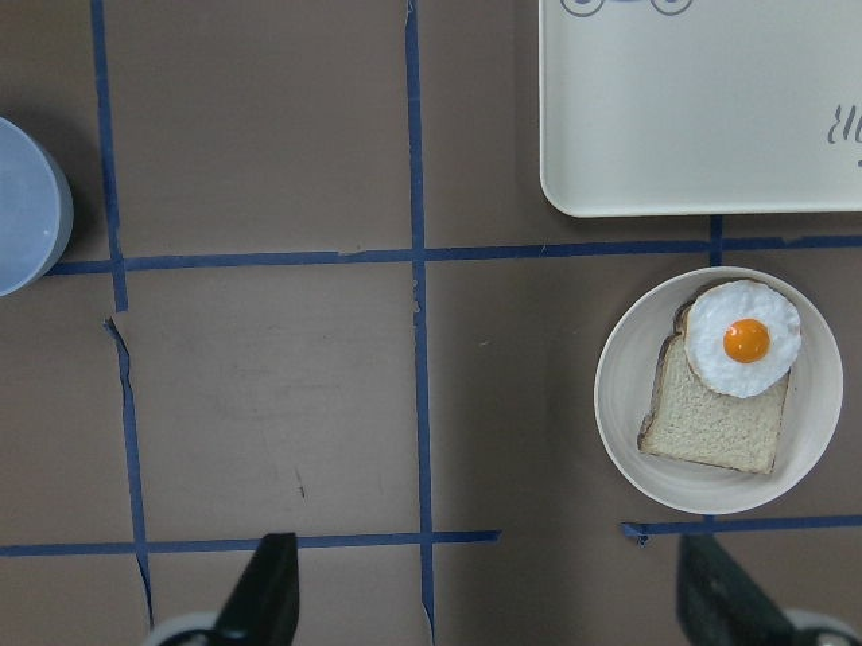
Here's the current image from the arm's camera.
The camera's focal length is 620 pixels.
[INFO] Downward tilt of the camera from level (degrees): 84°
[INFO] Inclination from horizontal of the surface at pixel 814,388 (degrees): 53°
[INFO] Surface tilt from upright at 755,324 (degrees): 76°
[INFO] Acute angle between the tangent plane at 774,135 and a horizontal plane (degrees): 1°
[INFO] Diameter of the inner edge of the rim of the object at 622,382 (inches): 7.5 inches
